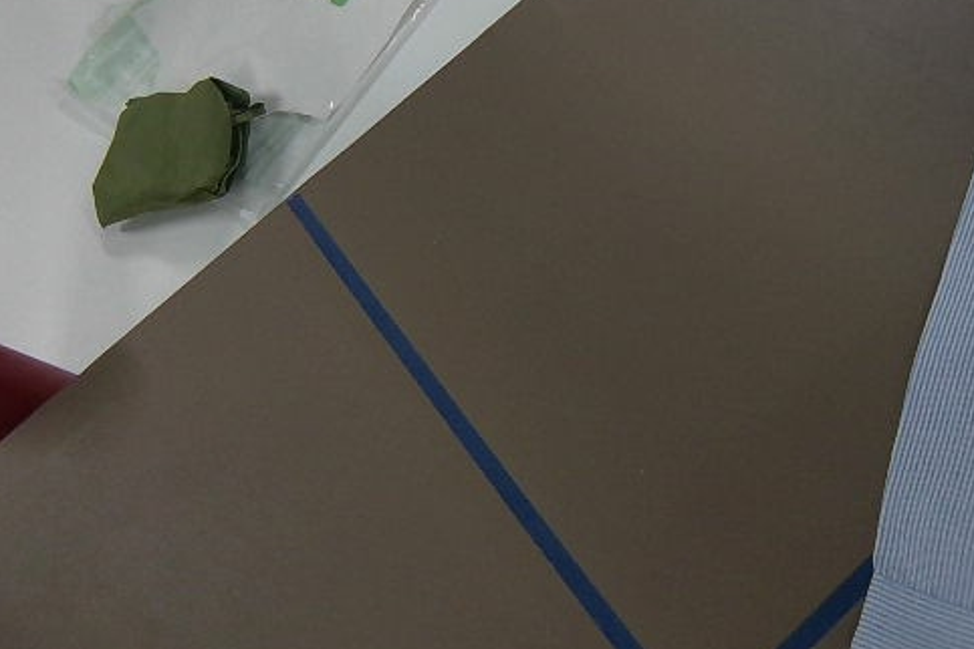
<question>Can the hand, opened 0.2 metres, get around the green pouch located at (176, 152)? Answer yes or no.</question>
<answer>Yes.</answer>
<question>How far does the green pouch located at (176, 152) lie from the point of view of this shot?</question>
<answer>About 0.74 metres.</answer>
